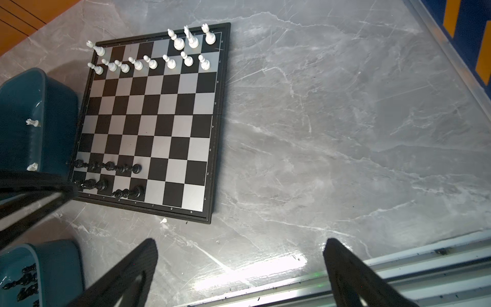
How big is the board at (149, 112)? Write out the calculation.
Physical span: about 31.6 cm
Edges: (138, 211), (159, 33)
Span in pixels = sqrt((159 - 138)^2 + (211 - 33)^2) = 179 px
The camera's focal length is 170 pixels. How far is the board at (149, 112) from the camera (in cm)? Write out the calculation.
Distance = focal length * physical span / span in pixels = 170 * 31.6 / 179 = 30.0 cm
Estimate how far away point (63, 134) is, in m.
0.35
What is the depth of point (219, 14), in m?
0.34
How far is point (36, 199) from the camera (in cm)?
19.6
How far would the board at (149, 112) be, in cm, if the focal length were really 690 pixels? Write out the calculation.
Distance = focal length * physical span / span in pixels = 690 * 31.6 / 179 = 121.8 cm
